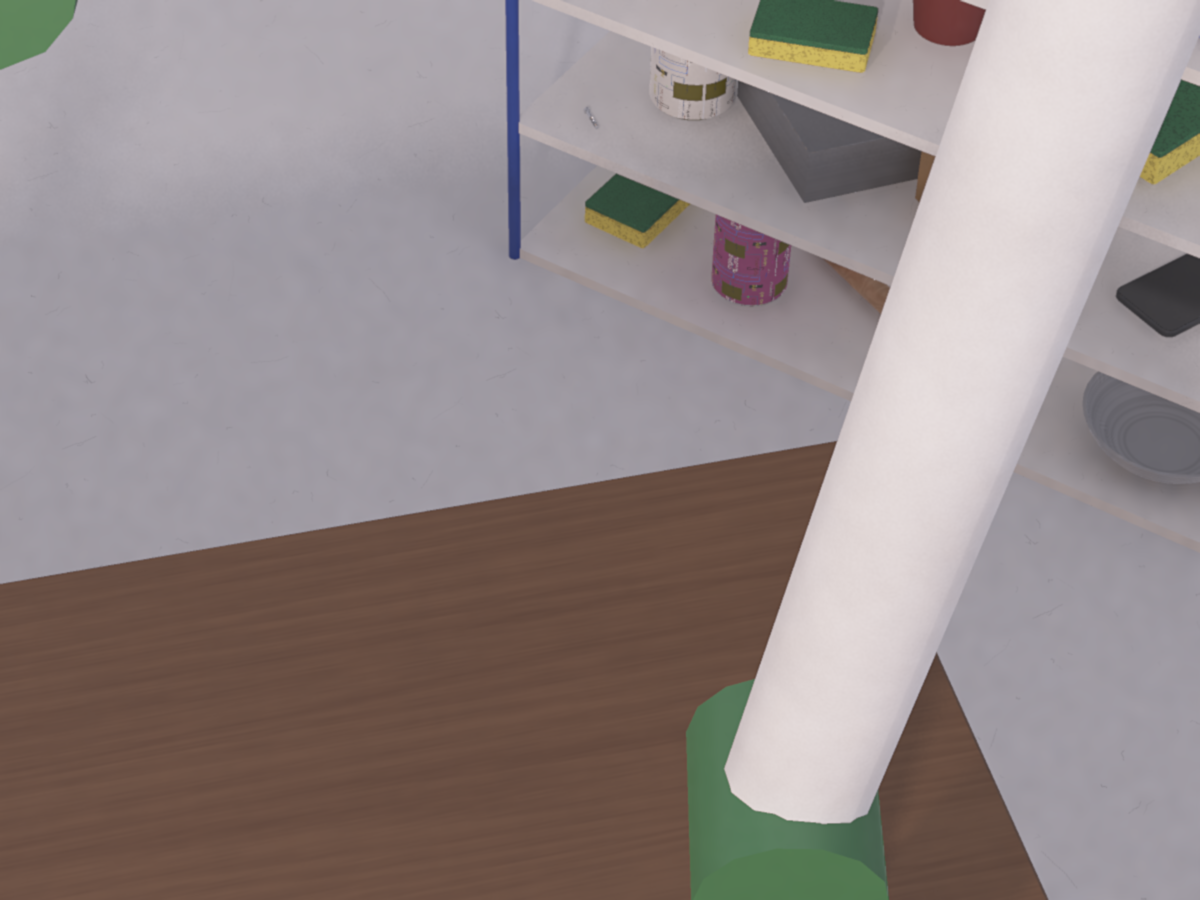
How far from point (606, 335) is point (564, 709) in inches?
51.52

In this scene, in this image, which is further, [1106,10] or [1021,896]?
[1021,896]

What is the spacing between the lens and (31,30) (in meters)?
0.58

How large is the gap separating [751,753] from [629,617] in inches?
12.08

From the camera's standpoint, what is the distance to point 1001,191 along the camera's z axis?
52.4 centimetres

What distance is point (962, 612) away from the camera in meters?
2.01

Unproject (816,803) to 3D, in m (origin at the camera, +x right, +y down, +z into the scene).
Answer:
(0.063, 0.103, 0.683)

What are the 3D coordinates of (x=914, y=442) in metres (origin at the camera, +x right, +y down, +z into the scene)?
(0.077, -0.002, 0.580)

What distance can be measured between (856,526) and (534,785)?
0.35m

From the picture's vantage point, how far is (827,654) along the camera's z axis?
2.100 feet

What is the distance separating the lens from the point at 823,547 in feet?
2.04

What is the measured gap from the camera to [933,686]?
96.8 cm

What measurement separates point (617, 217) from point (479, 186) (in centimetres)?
17.1

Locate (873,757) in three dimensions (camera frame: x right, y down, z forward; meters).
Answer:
(0.078, 0.088, 0.672)

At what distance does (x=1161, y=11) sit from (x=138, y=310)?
186.1cm

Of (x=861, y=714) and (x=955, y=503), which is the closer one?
(x=955, y=503)

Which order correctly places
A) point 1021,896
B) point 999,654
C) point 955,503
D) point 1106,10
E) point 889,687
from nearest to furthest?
point 1106,10, point 955,503, point 889,687, point 1021,896, point 999,654

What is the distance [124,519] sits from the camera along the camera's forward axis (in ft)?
6.79

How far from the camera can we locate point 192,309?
2.26m

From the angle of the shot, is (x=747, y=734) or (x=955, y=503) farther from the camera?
(x=747, y=734)

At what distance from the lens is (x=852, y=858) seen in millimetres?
686

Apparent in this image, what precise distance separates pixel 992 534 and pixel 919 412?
1528mm

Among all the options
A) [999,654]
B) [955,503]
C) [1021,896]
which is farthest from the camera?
[999,654]
